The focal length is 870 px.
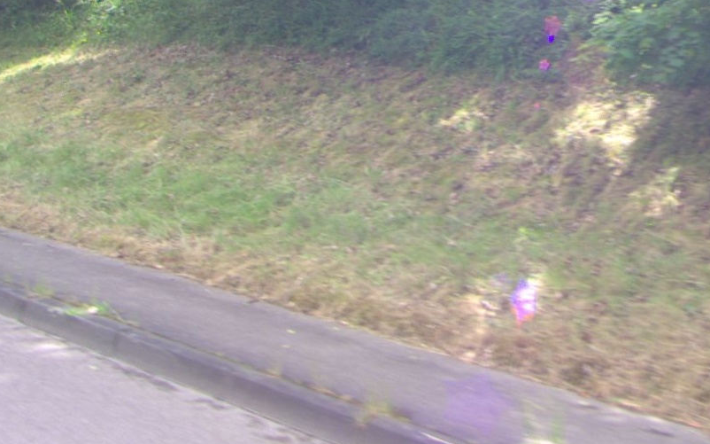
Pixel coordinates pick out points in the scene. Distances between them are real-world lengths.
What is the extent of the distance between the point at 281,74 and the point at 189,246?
17.2 ft

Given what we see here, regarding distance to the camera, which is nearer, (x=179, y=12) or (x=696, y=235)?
(x=696, y=235)

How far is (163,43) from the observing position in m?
15.6

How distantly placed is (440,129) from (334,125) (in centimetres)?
152

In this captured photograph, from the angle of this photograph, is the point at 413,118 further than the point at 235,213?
Yes

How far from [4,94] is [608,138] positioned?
9800 millimetres

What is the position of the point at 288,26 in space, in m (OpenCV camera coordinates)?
(-1.02, -2.99, 14.16)

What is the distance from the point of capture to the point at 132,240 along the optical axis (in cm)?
867

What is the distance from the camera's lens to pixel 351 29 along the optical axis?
43.9 feet

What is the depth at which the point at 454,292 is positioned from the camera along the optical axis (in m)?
6.65

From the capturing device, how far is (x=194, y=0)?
16.1 metres

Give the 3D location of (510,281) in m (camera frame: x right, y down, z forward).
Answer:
(1.20, 0.45, 6.72)

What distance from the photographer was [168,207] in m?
9.27

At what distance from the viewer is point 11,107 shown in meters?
13.8

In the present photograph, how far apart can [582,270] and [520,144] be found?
2967 millimetres

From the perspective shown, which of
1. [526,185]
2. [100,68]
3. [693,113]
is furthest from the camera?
[100,68]

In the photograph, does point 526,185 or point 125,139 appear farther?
point 125,139

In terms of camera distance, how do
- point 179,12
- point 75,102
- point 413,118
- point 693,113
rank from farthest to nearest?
point 179,12 → point 75,102 → point 413,118 → point 693,113

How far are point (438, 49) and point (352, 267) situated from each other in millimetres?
5402

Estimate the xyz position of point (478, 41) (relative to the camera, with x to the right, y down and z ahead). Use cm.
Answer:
(167, -237, 1171)

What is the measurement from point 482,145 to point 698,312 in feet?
13.4

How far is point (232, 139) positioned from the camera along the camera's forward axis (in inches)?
439

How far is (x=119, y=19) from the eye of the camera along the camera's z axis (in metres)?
16.8
